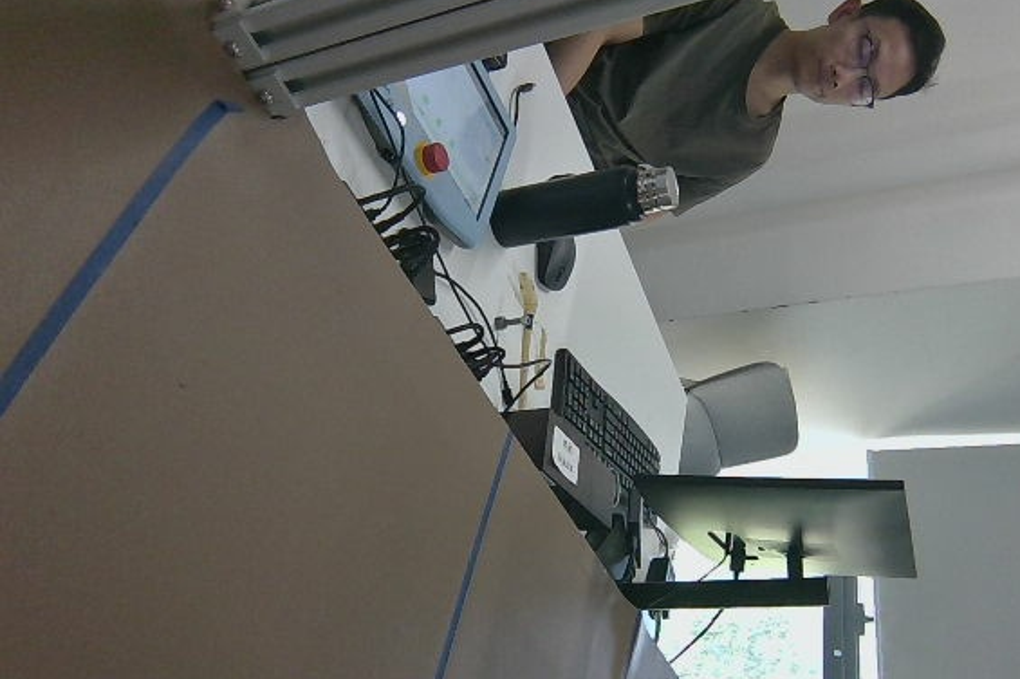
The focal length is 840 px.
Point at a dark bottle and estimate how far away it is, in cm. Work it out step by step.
Pixel: (571, 204)
Edge pixels: (578, 175), (589, 232)
Apparent span = sqrt((589 - 578)**2 + (232 - 175)**2) = 58 px
Physical span ~ 6.7 cm
Distance = focal length * physical span / apparent span = 840 * 6.7 / 58 = 97.0 cm
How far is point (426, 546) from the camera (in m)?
0.666
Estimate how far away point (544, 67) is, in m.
1.225
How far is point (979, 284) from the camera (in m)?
2.155
